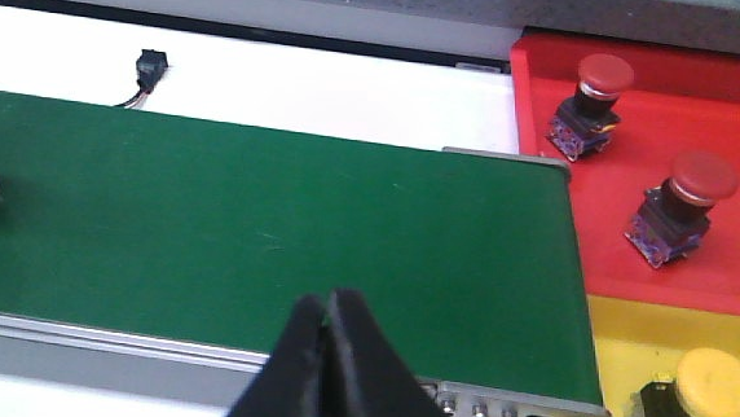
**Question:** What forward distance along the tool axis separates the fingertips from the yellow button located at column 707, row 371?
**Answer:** about 150 millimeters

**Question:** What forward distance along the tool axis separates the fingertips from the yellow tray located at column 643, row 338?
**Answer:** about 230 millimeters

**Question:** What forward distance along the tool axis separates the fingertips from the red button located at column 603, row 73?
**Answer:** about 339 millimeters

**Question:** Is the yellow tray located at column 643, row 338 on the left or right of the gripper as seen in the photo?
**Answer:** right

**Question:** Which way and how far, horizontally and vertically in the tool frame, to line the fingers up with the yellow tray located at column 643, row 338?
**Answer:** right 189 millimeters; down 160 millimeters

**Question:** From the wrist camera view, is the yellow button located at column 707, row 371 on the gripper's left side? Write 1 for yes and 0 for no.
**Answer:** 0

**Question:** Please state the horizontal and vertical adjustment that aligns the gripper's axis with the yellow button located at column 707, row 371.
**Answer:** right 175 millimeters; down 122 millimeters

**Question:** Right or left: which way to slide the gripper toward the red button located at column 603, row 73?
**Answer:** right

